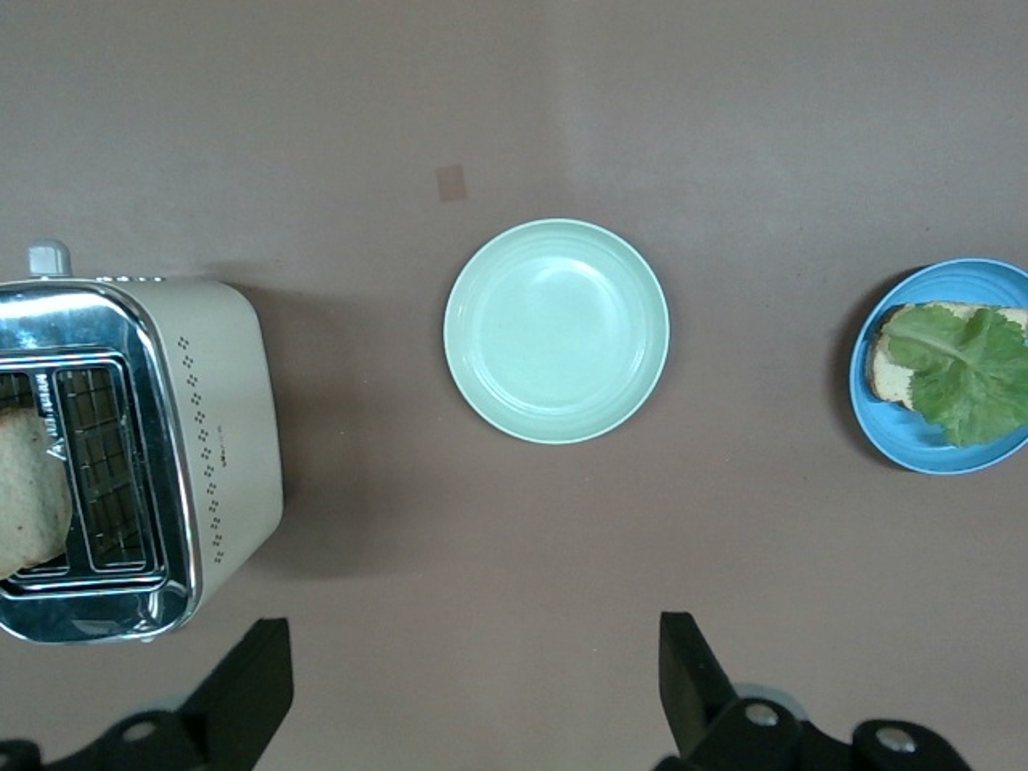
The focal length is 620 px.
Measured from the camera, the closer of the toaster and the crinkly green lettuce leaf is the toaster.
The mint-green plate at (554,328) appears at a camera distance of 56.7 cm.
The camera depth at the blue plate at (934,458) is 58.5 cm.
